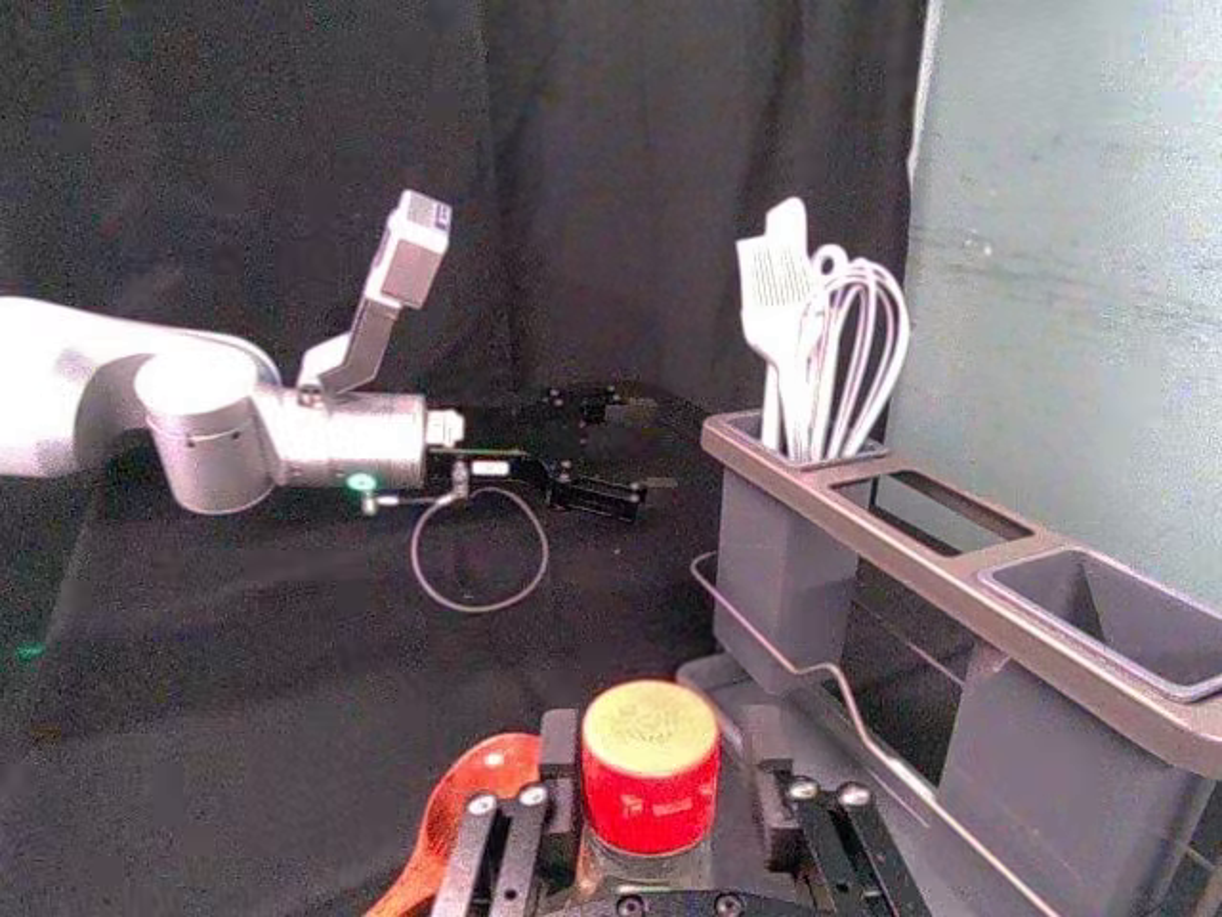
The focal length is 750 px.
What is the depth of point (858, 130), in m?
0.874
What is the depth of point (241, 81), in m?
0.692
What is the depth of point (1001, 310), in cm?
83.5
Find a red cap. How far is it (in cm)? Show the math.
Location: (646, 730)
Endpoints: (651, 681), (651, 853)
Span in the image = 853 - 681 = 172 px
Real span ~ 3.5 cm
Depth = focal length * real span / span in the image = 750 * 3.5 / 172 = 15.3 cm
